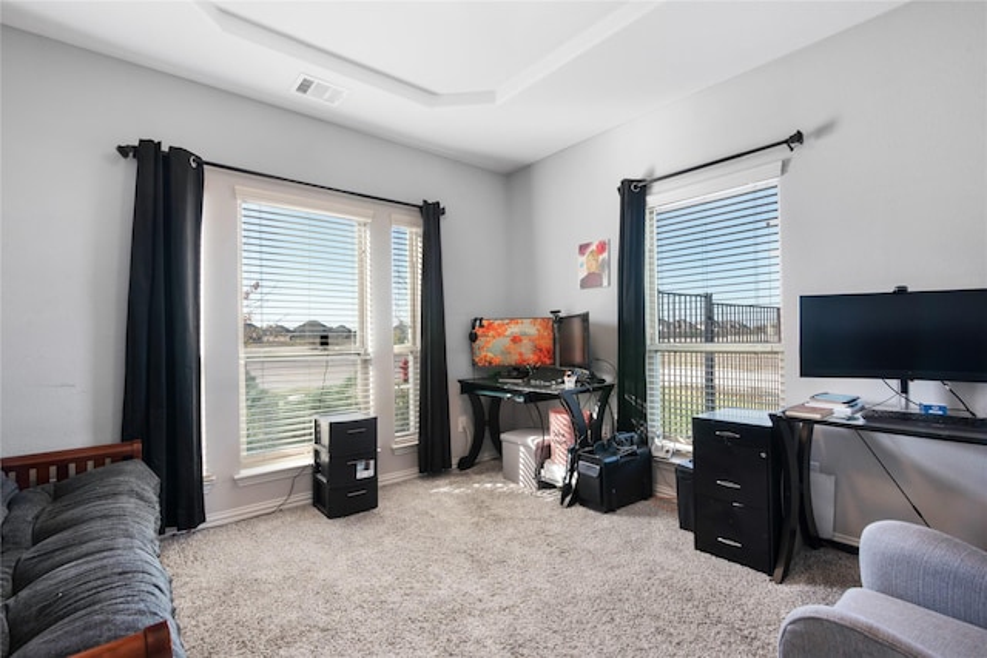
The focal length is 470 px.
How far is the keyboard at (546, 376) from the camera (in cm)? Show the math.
Edges: (528, 374), (564, 376)
Real size ≈ 27.7 cm
Size in the image = √((564 − 528)² + (376 − 374)²) = 36 px
Distance = focal length × real size ÷ size in the image = 470 × 27.7 ÷ 36 = 361.6 cm
